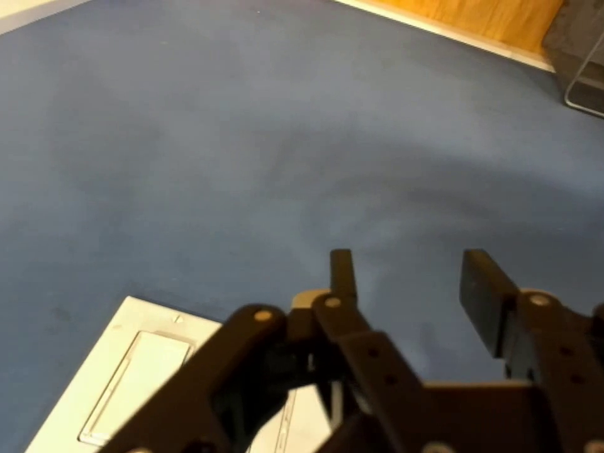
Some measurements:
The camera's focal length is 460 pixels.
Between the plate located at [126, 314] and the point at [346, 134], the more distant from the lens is the point at [346, 134].
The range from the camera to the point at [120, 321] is 0.287 m.
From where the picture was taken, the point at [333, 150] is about 0.527 m away.
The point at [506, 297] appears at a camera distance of 0.129 m.
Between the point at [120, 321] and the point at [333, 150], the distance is 0.316 m.
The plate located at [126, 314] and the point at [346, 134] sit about 0.364 m from each other.
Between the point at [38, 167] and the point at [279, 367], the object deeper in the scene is the point at [38, 167].
